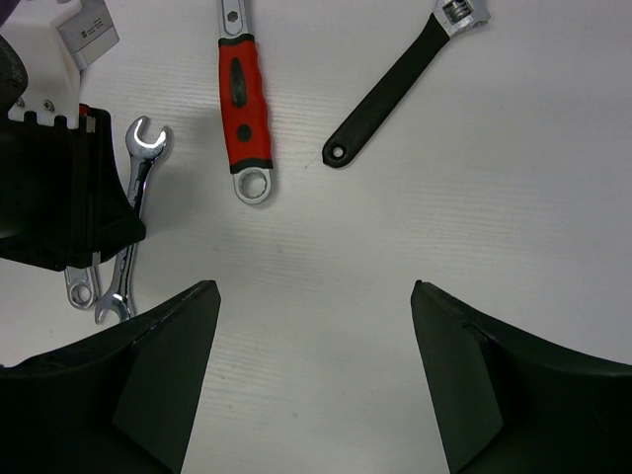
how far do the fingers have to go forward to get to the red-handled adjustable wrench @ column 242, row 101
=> About 18.9 cm.
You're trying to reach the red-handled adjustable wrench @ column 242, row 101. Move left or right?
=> Left.
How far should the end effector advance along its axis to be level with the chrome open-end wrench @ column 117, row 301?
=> About 8.8 cm.
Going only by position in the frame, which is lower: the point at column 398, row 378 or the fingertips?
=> The point at column 398, row 378.
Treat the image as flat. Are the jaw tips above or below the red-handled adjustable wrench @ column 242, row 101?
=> Below.
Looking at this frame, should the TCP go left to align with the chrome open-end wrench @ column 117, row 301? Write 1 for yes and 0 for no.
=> 1
